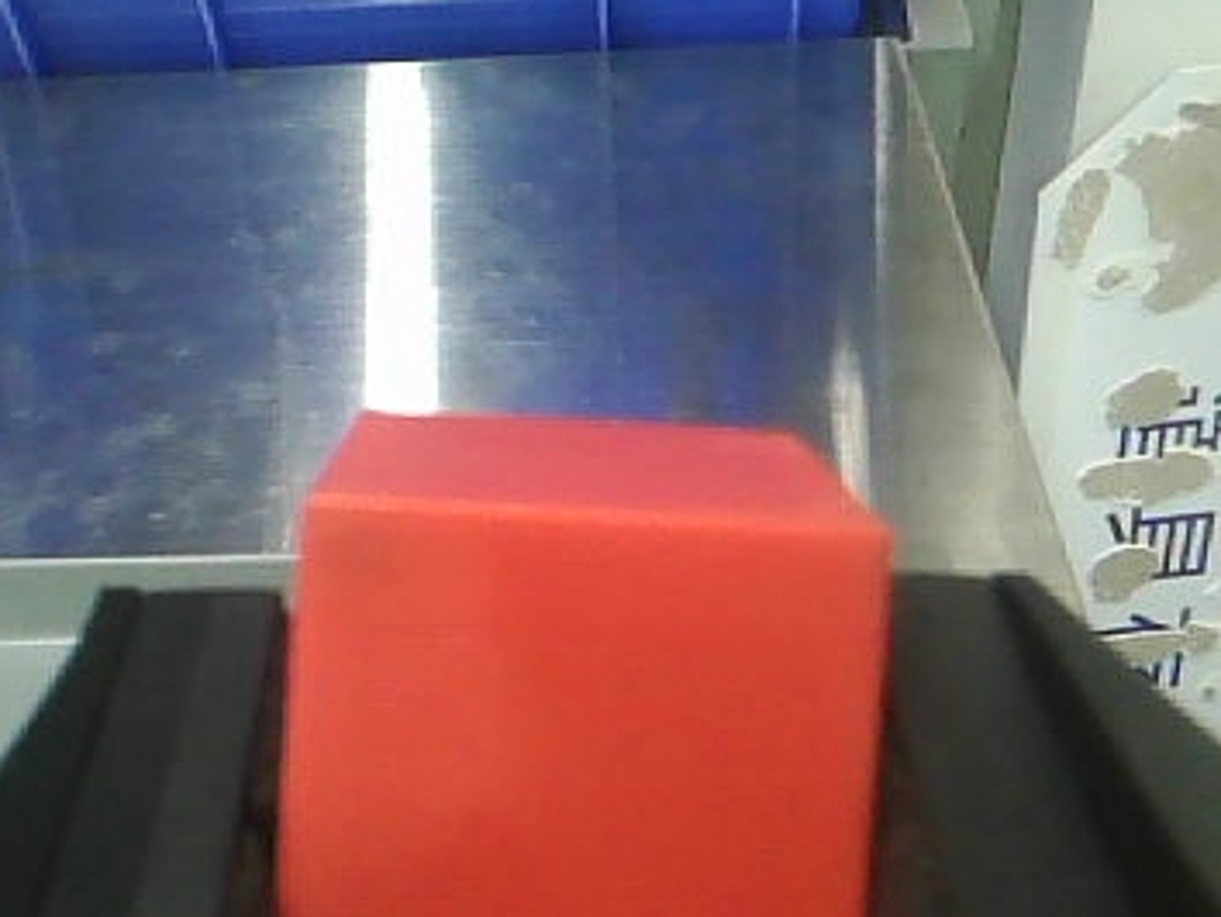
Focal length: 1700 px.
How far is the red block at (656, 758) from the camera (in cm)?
9.3
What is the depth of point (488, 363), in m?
0.46
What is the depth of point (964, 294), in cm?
47.6
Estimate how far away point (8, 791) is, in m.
0.09
